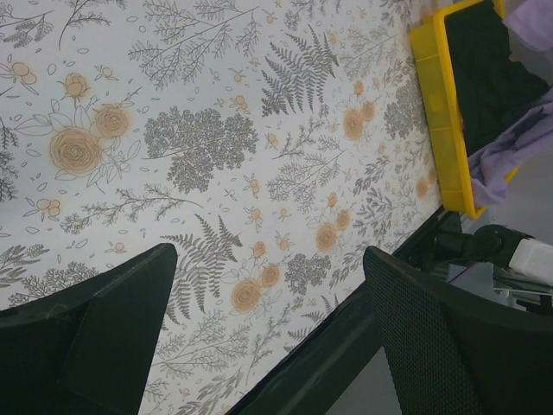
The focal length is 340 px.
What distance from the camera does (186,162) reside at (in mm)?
351

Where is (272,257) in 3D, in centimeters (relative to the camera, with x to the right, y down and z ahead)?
(0.4, 5.8, 42.7)

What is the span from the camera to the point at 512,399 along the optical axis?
0.061m

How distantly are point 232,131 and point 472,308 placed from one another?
0.334 metres

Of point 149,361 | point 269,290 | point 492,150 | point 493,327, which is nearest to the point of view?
point 493,327

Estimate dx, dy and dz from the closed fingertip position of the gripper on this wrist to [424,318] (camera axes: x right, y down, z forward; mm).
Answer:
(43, 11, -60)

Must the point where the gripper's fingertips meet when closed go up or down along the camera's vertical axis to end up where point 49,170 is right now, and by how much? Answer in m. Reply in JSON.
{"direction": "up", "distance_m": 0.051}

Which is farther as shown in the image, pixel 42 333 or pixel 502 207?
pixel 502 207

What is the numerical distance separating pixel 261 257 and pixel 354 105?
0.266 metres

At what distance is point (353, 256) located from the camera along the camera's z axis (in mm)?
523

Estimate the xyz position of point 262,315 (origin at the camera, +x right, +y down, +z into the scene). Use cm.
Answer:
(-0.9, 13.1, 42.4)

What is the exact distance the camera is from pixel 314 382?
49.1cm

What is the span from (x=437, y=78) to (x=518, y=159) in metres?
0.214

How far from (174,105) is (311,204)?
21.8cm

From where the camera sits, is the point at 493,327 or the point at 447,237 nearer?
the point at 493,327

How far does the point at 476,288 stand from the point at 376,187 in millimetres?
459

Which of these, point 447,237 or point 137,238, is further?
point 447,237

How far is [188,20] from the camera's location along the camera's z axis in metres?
0.341

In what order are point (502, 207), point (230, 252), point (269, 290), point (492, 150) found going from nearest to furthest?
point (230, 252) < point (269, 290) < point (492, 150) < point (502, 207)

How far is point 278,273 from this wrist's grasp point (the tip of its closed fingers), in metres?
0.293

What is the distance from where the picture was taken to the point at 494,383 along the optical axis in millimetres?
63

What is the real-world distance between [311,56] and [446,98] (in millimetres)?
268

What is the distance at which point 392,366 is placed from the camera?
0.112 m

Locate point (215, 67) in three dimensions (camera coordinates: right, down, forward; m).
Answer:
(-0.058, -0.154, 0.362)

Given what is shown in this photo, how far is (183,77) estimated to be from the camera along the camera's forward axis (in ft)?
1.122

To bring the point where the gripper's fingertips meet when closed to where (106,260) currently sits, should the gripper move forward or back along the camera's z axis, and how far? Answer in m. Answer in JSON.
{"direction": "forward", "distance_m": 0.162}

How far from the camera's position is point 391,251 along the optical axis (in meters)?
0.583
